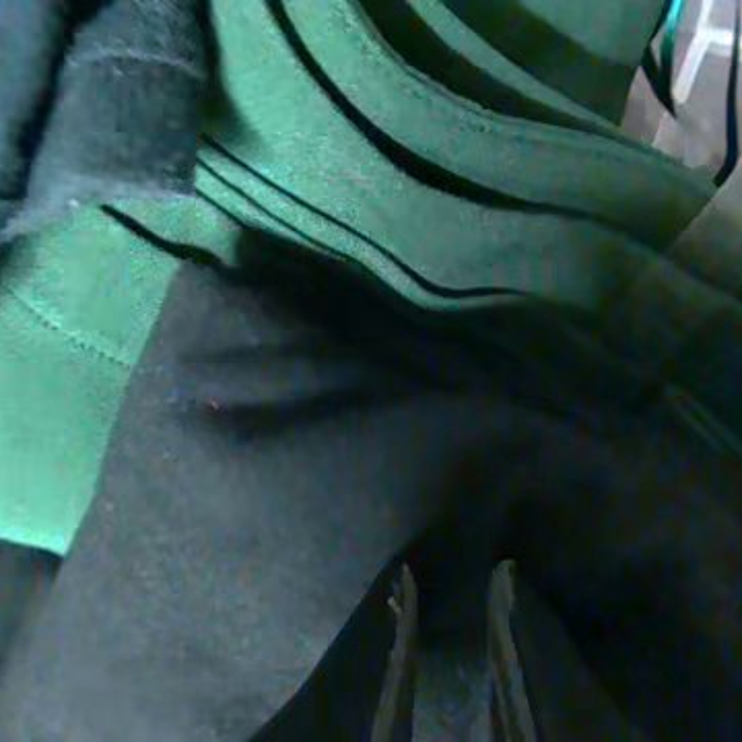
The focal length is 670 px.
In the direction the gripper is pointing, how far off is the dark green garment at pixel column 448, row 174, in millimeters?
The dark green garment at pixel column 448, row 174: 24 mm.
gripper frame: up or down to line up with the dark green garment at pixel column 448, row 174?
Move up.
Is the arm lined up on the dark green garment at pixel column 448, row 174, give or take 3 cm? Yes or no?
No
